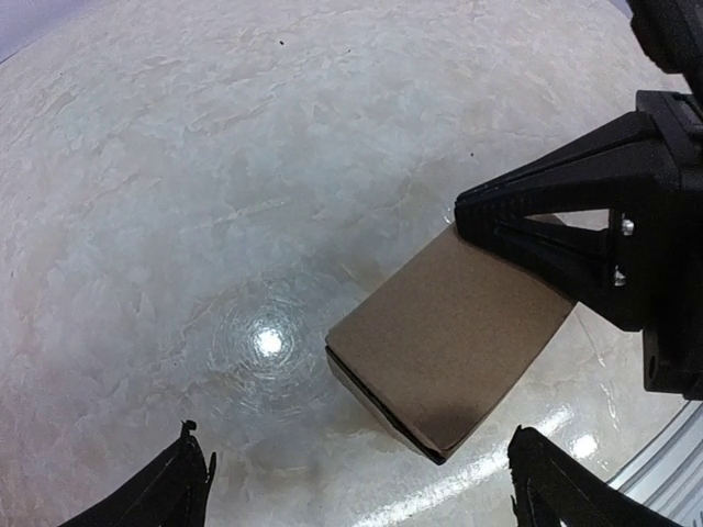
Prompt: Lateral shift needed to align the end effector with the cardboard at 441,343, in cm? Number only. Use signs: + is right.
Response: 2.9

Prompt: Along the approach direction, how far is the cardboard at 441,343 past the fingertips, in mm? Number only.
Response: 40

